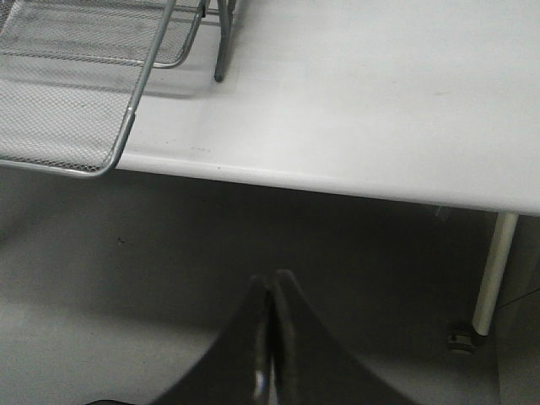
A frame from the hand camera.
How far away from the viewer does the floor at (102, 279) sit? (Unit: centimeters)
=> roughly 113 centimeters
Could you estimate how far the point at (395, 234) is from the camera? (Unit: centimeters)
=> roughly 112 centimeters
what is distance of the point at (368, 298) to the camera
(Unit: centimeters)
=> roughly 106 centimeters
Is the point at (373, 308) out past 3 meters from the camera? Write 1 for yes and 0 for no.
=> 0
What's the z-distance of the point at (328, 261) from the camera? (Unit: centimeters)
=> roughly 111 centimeters
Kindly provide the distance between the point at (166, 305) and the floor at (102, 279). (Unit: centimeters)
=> roughly 20 centimeters
